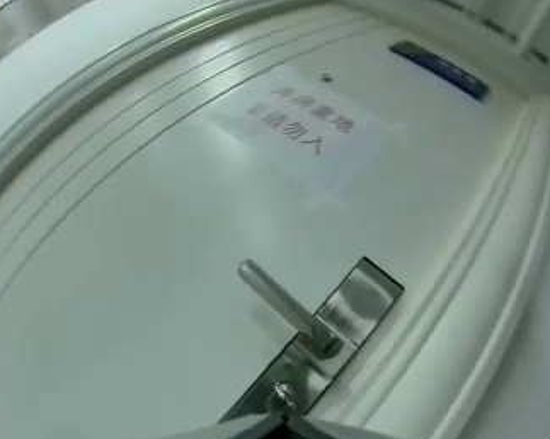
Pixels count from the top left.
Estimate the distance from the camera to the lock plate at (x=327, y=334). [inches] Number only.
8.6
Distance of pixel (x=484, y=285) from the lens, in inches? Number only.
9.9
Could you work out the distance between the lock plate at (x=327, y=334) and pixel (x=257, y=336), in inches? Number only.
3.7
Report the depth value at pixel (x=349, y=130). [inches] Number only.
18.1
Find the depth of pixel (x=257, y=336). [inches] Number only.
10.9
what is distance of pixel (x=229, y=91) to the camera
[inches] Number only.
21.5
